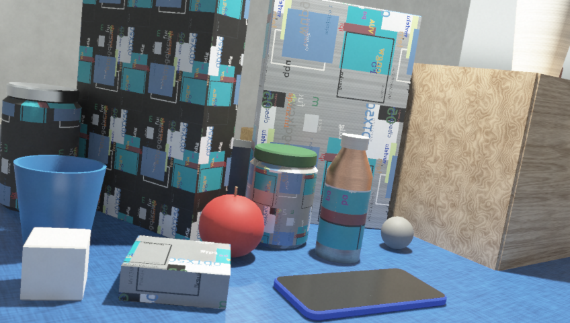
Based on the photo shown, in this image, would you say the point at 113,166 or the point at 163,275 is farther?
the point at 113,166

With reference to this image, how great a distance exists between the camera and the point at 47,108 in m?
0.57

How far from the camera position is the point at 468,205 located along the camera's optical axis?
0.64 meters

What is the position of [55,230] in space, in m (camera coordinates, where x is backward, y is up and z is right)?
(-0.419, -0.056, -0.186)

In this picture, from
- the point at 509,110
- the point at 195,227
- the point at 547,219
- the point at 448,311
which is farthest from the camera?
the point at 547,219

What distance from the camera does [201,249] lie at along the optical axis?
18.04 inches

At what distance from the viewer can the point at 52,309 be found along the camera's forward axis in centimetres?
38.0

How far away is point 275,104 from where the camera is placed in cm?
65.9

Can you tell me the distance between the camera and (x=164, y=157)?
0.56 meters

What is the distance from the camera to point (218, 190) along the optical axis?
574 millimetres

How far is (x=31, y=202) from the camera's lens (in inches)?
18.03

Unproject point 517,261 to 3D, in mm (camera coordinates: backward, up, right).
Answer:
(-629, -121, 282)

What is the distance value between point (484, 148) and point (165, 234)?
387 millimetres

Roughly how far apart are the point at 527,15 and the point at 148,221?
1.821 ft

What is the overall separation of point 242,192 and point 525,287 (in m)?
0.38

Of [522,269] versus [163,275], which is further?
[522,269]

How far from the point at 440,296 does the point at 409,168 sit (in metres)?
0.26
